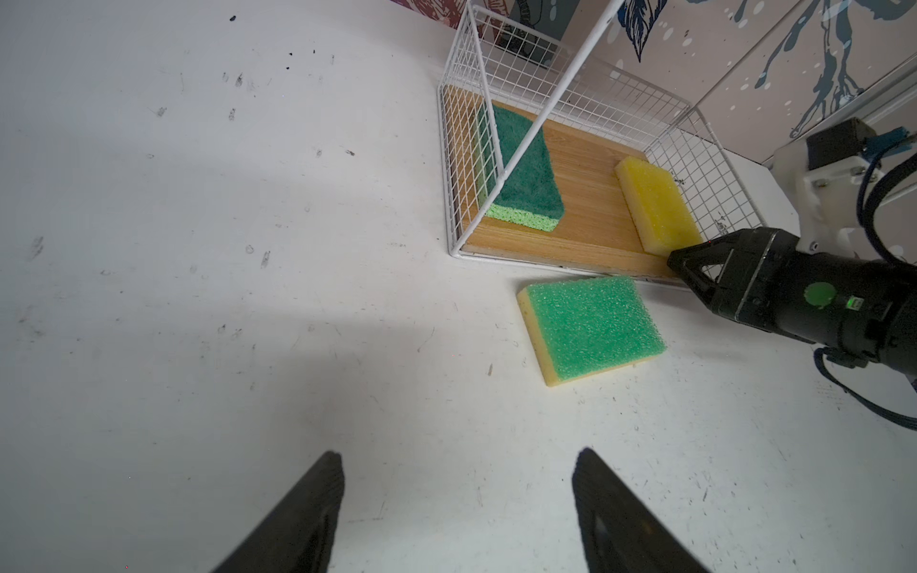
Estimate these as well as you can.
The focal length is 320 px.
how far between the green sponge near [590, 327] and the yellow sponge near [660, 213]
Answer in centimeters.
17.5 cm
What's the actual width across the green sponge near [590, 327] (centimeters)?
6.9 cm
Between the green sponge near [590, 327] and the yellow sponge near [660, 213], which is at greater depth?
the yellow sponge
